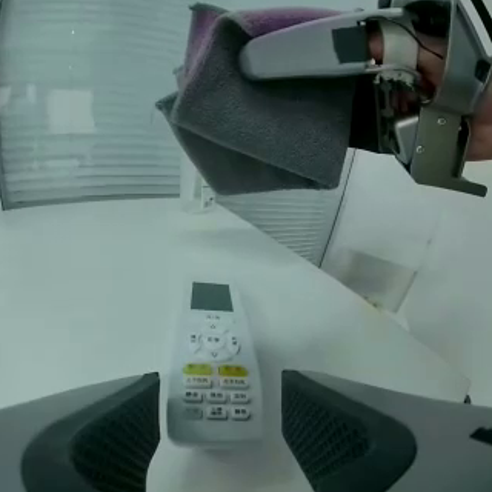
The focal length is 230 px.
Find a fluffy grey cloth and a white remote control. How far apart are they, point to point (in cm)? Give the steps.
Fluffy grey cloth: pixel (252, 136), depth ≈ 14.0 cm
White remote control: pixel (214, 406), depth ≈ 9.9 cm
Difference across the image ≈ 15.4 cm
Depth difference = 14.0 - 9.9 = 4.1 cm
Total distance = √(difference across the image² + depth difference²) = √(15.4² + 4.1²) = 15.9 cm
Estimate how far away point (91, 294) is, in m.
0.197
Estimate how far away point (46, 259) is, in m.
0.239
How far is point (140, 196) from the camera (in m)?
0.535
